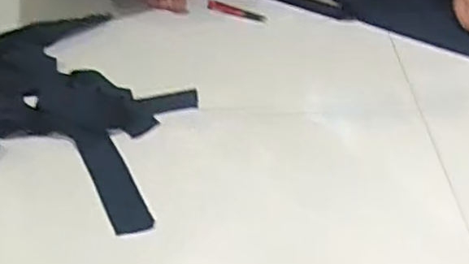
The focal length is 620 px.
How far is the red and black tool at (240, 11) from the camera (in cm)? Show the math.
Edges: (207, 3), (265, 19)
True size across the line of sight ~ 10.5 cm
Apparent size = sqrt((265 - 207)**2 + (19 - 3)**2) = 60 px
Depth = focal length * true size / apparent size = 620 * 10.5 / 60 = 108.5 cm
